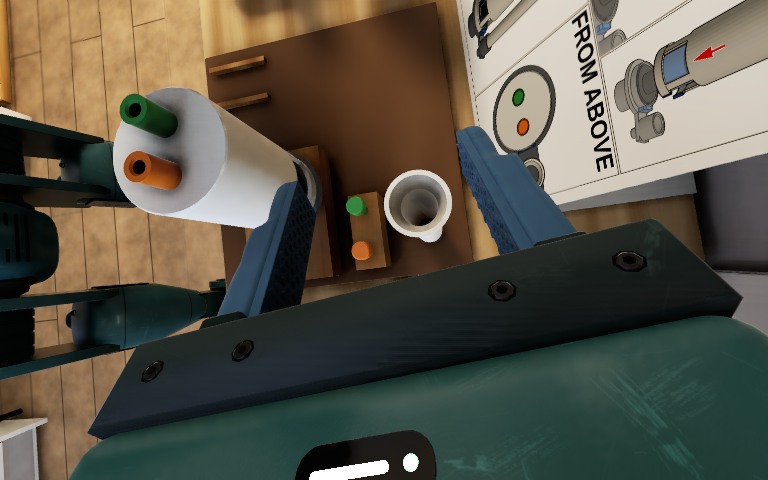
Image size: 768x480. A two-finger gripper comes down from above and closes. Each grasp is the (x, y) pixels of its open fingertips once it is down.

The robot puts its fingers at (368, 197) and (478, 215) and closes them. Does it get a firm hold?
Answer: Yes

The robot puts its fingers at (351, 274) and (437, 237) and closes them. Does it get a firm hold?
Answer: No

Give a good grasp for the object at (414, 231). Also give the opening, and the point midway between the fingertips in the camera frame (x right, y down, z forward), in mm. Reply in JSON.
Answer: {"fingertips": [[378, 230], [465, 190]], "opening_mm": 58, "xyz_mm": [22, -18, 206]}

